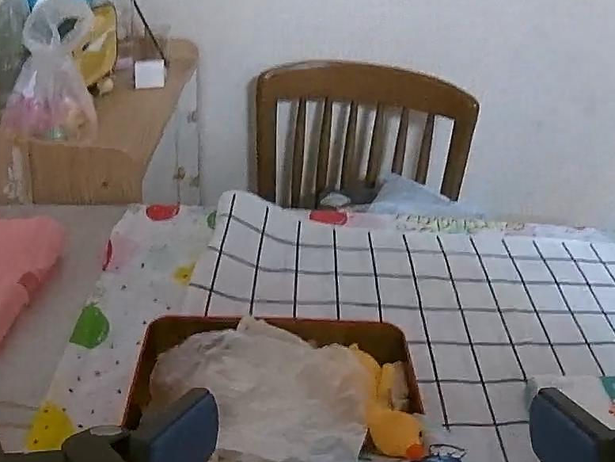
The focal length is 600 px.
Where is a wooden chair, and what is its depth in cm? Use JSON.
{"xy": [366, 131], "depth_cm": 127.5}
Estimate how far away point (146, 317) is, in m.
0.500
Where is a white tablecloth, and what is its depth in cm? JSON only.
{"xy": [540, 298], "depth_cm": 59.2}
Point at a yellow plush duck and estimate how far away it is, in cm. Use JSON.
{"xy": [393, 425], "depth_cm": 33.8}
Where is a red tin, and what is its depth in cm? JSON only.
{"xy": [271, 330], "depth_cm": 40.1}
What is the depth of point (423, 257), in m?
0.629
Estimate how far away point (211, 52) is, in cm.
118.2
